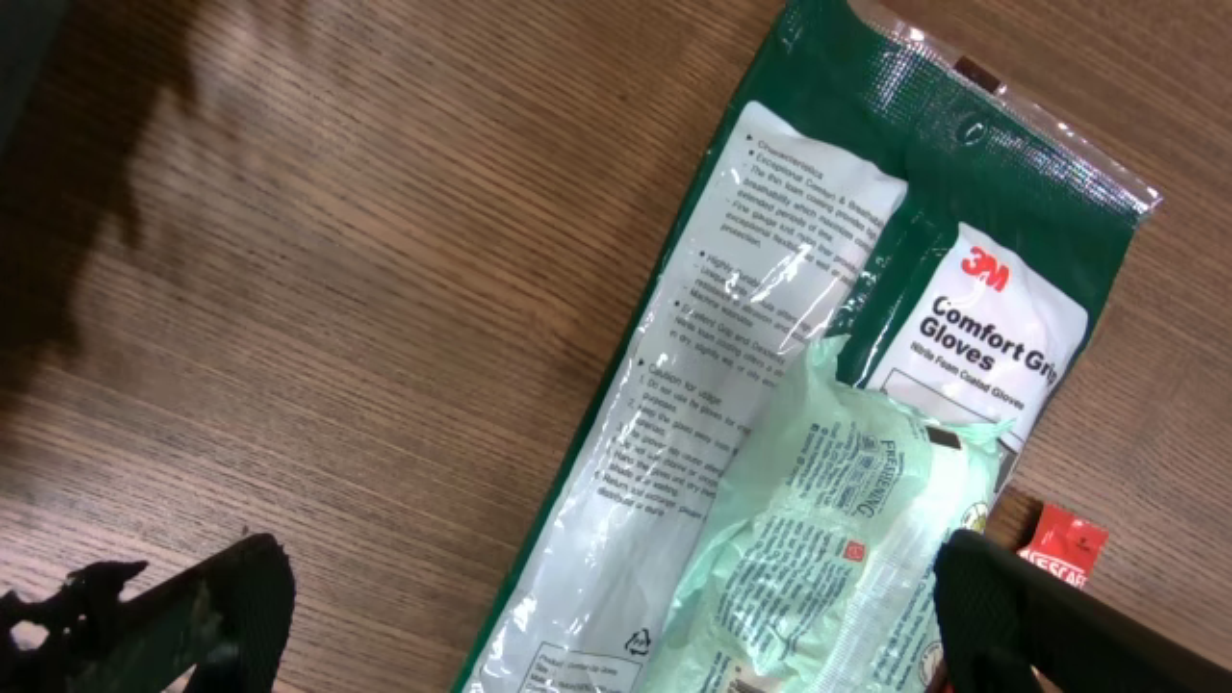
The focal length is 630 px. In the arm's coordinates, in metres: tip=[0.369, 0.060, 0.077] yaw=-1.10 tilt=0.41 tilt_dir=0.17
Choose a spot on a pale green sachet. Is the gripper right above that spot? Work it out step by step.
Pale green sachet: at (857, 480)
Spot straight below the gripper: (576, 444)
Error right in the image ≈ 0.065 m
Error up in the image ≈ 0.000 m
Image right, in the arm's axes = (cos(yaw), sin(yaw)) = (cos(-1.10), sin(-1.10)) = (0.454, -0.891)
Image up, in the arm's axes = (-sin(yaw), cos(yaw)) = (0.891, 0.454)
Move = error right · image right + error up · image up = 0.065 · (0.454, -0.891) + 0.000 · (0.891, 0.454) = (0.030, -0.058) m
Goal = tip + move = (0.369, 0.060) + (0.030, -0.058) = (0.399, 0.002) m
Distance to move = √(0.030² + (-0.058)²) = 0.065 m
Lined up (within 0.02 m)? 0.065 ≥ 0.02, so no
